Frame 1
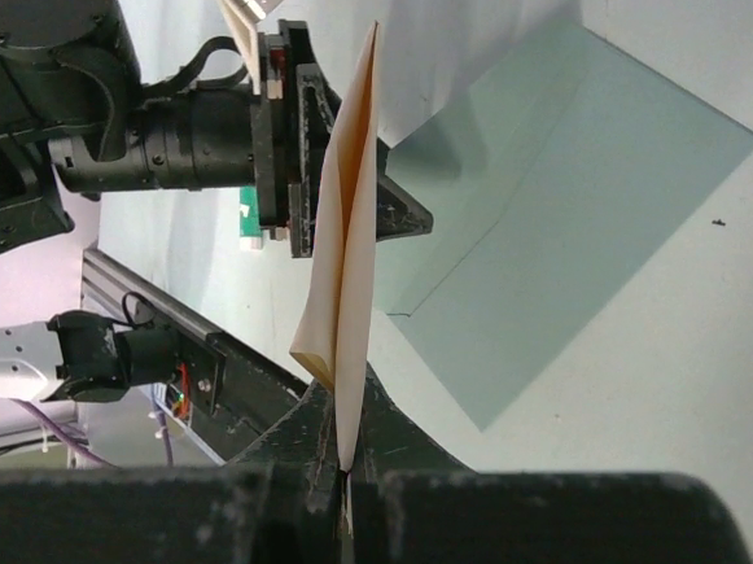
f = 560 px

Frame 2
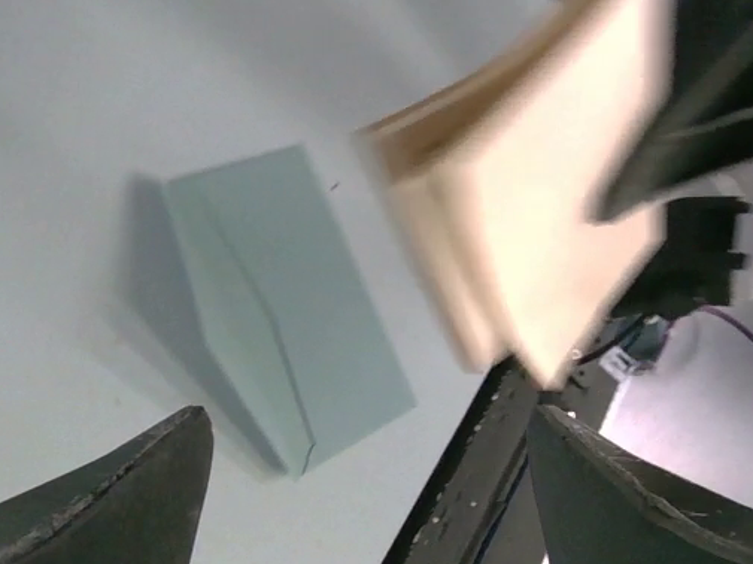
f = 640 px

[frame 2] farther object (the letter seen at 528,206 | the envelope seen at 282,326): the envelope
